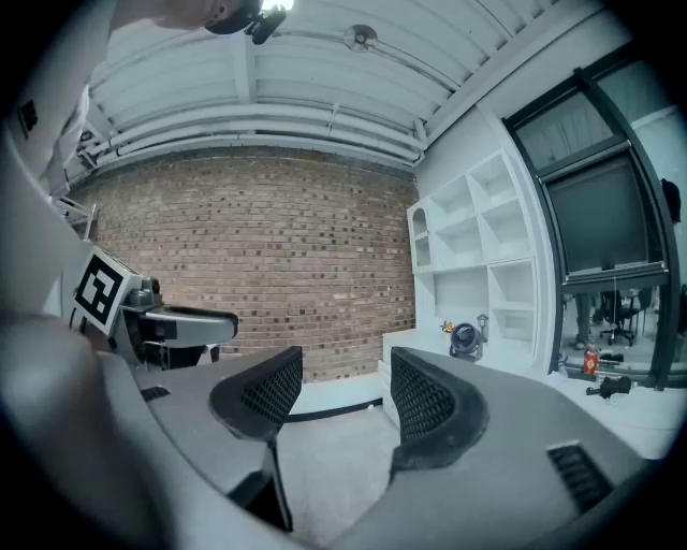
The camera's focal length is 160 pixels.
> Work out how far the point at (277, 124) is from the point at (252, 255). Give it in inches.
Around 45.4 inches, point to point.
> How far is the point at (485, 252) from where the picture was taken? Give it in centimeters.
Close to 80.2 centimeters.
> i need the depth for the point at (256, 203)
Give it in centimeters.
125.2 centimeters or so.
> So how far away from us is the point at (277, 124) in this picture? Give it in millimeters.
About 1064 millimeters from the camera.
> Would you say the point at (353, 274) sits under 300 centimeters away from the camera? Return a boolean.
true
